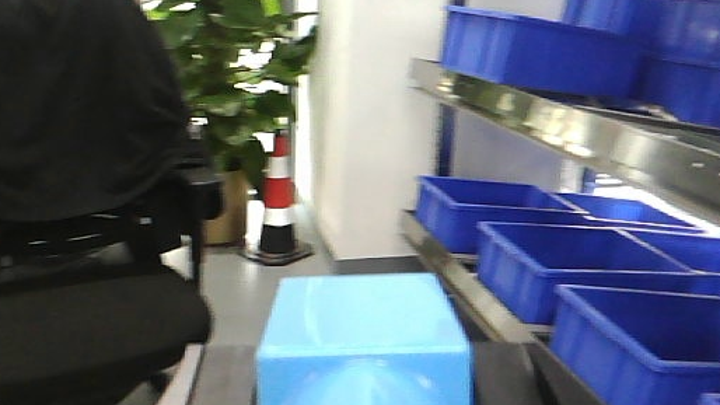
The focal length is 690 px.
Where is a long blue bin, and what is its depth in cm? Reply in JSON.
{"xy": [525, 261], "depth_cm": 171.4}
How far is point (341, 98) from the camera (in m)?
2.449
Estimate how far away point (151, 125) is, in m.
1.709
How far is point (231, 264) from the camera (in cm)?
281.3
